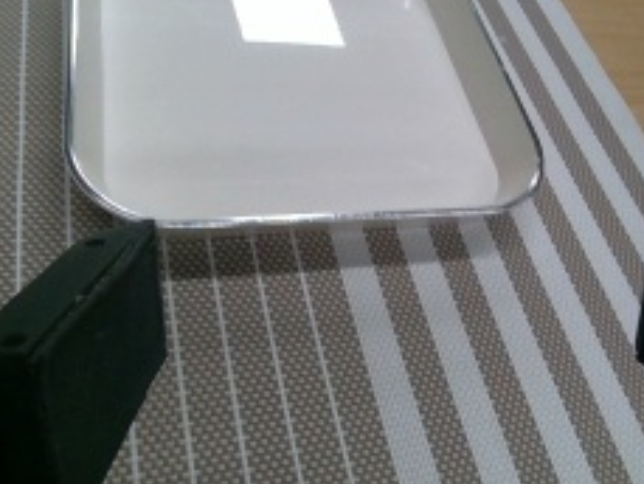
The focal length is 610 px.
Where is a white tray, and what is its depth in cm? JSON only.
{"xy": [293, 97], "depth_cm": 22.2}
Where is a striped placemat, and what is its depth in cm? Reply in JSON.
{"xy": [403, 406], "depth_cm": 16.8}
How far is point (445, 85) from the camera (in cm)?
24.4
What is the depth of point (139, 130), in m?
0.196
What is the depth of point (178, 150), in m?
0.196
